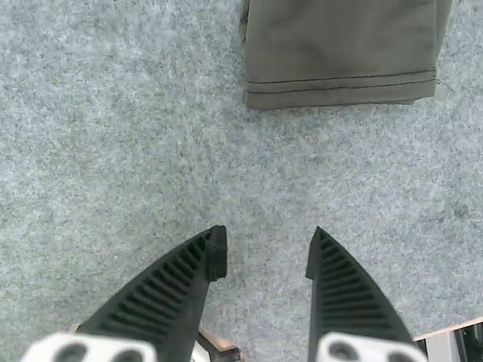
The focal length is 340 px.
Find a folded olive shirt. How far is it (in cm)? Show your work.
Location: (339, 45)
Endpoints: (245, 54), (438, 54)
Size in pixels = 438 − 245 = 193 px
Real size ≈ 13.9 cm
Depth = focal length × real size / size in pixels = 340 × 13.9 / 193 = 24.5 cm
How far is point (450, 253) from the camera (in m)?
0.292
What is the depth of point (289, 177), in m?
0.264
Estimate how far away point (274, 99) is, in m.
0.238
